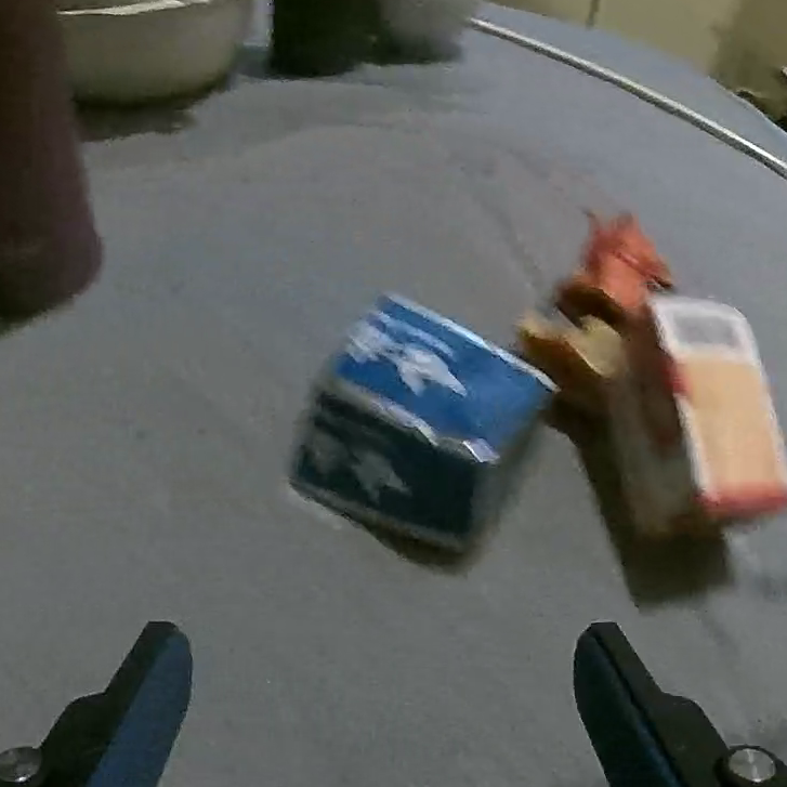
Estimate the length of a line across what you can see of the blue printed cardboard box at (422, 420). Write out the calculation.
True size ≈ 8.0 cm
Edge pixels: (369, 529), (468, 329)
Size in the image = √((468 − 369)² + (529 − 329)²) = 223 px
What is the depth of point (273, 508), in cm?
23.2
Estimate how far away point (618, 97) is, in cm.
48.8
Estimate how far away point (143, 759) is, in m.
0.089
